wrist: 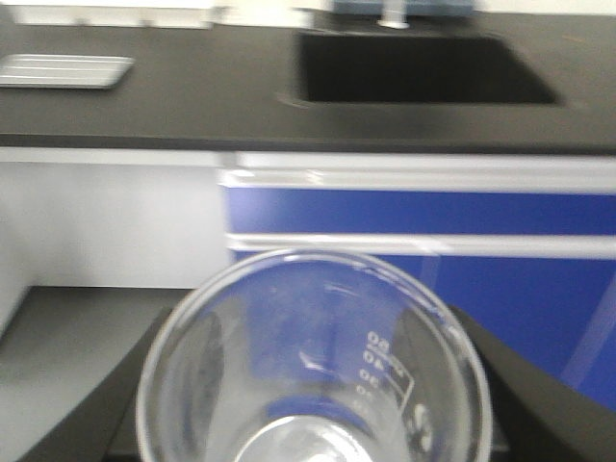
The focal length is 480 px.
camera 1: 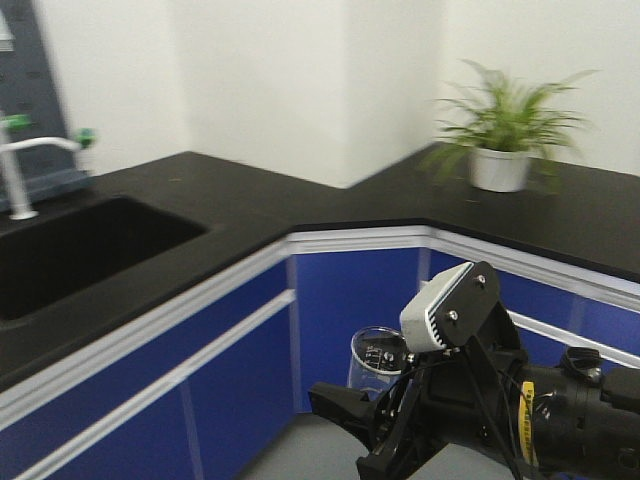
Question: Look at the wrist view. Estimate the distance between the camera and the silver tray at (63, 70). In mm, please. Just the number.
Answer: 952

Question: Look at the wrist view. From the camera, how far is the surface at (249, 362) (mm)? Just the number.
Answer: 120

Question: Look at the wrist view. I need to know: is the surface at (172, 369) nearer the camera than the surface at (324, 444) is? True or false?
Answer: true

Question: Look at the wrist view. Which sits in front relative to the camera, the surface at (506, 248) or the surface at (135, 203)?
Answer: surface at (506, 248)

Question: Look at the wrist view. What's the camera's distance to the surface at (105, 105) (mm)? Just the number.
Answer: 843

